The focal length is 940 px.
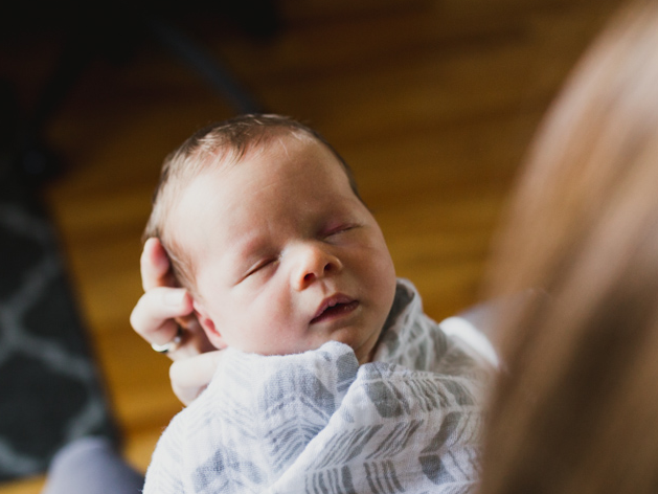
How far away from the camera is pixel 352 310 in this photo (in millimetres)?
518

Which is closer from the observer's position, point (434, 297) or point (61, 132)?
point (434, 297)

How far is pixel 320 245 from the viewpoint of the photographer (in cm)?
50

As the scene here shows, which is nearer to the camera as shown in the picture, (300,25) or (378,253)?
(378,253)

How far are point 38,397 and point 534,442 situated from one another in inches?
53.6

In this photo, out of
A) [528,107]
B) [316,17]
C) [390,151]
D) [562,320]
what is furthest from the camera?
[316,17]

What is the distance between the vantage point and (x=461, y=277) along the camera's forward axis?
1707 mm

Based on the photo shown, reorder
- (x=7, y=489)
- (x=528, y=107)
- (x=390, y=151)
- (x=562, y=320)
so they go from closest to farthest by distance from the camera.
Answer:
(x=562, y=320) → (x=528, y=107) → (x=7, y=489) → (x=390, y=151)

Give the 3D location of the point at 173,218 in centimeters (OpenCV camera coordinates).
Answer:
(-9, -2, 53)

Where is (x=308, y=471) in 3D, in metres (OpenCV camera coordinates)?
(-0.01, 0.12, 0.50)

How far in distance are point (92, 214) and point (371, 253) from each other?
140 cm

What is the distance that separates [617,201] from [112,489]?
643mm

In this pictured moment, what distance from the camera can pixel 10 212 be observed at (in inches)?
71.6

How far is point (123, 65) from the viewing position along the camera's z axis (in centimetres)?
214

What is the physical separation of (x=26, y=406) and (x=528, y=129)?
126 cm

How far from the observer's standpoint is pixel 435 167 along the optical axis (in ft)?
6.39

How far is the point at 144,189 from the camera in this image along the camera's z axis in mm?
1864

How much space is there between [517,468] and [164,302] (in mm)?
268

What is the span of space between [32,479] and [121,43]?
3.31 feet

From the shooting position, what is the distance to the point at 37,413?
1.52m

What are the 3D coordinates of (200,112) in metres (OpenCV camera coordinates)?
(-0.27, -0.28, 1.98)

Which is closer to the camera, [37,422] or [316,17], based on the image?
[37,422]

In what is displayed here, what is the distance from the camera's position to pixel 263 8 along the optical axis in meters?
2.24
